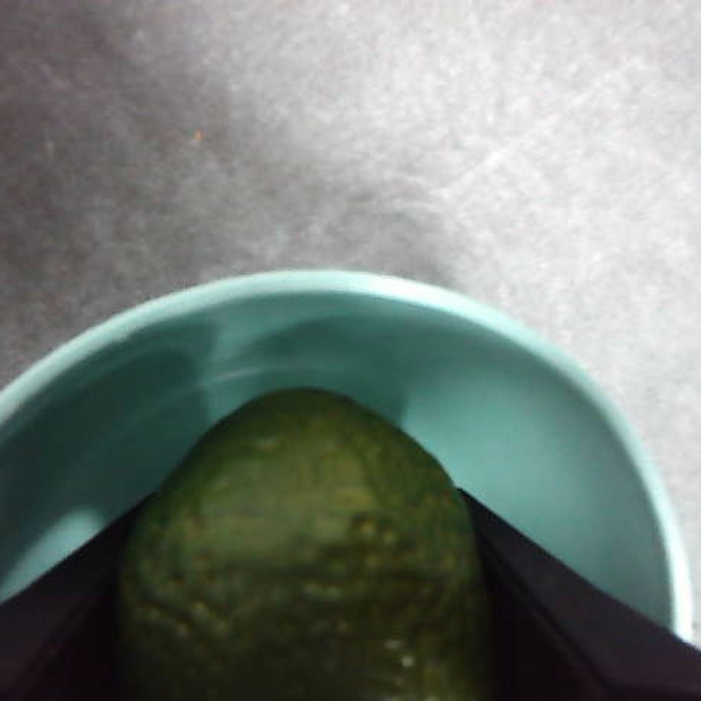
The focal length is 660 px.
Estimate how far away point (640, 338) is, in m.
0.163
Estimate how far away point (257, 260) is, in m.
0.142
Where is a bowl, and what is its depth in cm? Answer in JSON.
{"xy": [86, 431], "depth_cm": 12.3}
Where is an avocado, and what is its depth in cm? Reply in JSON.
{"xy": [301, 562], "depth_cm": 7.6}
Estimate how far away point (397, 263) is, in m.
0.148
